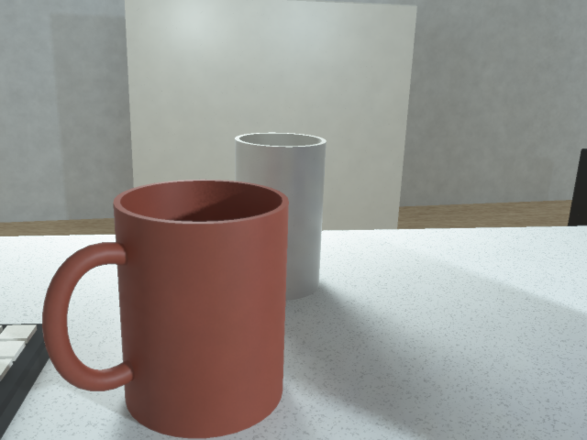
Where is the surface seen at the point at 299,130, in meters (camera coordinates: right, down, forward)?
(0.018, -0.272, 1.730)

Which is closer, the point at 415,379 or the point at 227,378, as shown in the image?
the point at 227,378

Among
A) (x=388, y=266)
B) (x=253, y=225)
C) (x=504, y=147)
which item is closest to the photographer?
(x=253, y=225)

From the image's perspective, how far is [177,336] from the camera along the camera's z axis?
0.25m

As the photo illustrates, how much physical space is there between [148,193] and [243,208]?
51 millimetres

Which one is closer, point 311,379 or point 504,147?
point 311,379

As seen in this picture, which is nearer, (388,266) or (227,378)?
(227,378)

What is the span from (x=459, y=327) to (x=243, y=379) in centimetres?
17.9

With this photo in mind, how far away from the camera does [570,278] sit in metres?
0.47

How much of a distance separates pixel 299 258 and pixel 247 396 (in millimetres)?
153

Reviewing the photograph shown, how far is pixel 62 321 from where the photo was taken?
24.0cm

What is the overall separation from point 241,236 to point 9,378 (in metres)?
0.14

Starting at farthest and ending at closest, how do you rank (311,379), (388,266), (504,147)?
(504,147) → (388,266) → (311,379)

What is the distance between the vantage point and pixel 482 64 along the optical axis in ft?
10.04

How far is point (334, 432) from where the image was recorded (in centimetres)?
27.3

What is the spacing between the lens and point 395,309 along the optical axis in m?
0.41

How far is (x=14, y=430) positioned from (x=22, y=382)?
0.081 ft

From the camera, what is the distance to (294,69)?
1674 millimetres

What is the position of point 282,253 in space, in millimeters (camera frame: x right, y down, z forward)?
(-5, 16, 268)

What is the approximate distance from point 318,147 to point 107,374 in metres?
0.21

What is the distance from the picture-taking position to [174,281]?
24.3 cm

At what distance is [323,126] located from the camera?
1.74 meters

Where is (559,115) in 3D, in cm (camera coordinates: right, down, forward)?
(152.7, -60.4, 327.2)
